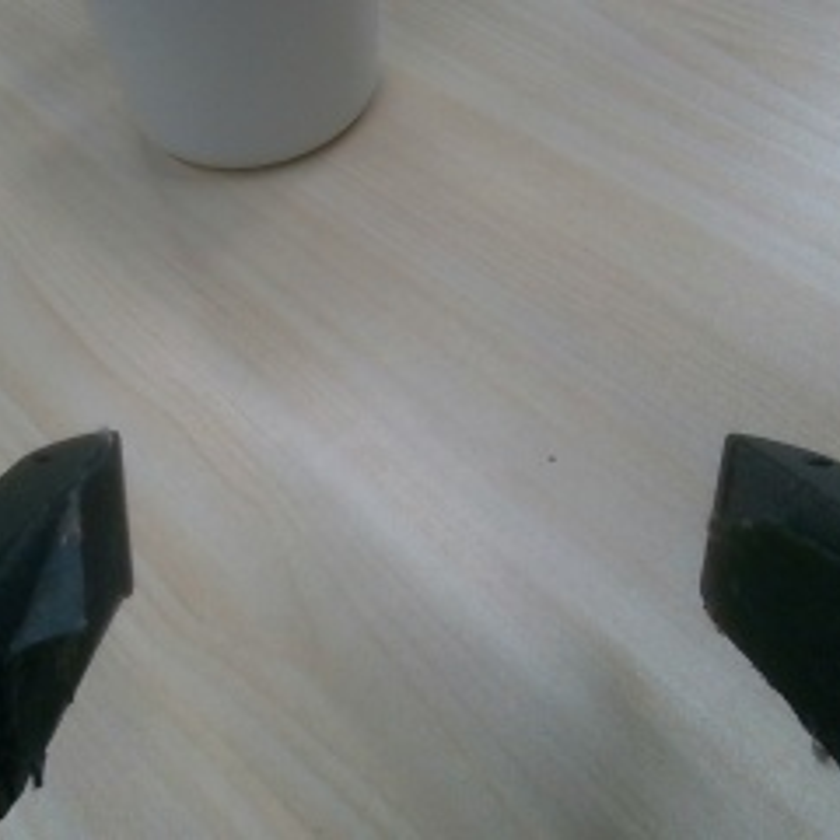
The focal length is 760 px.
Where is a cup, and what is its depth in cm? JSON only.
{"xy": [246, 71], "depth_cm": 17.3}
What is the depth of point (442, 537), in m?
0.144
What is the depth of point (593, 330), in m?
0.163
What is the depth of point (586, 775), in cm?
12.1
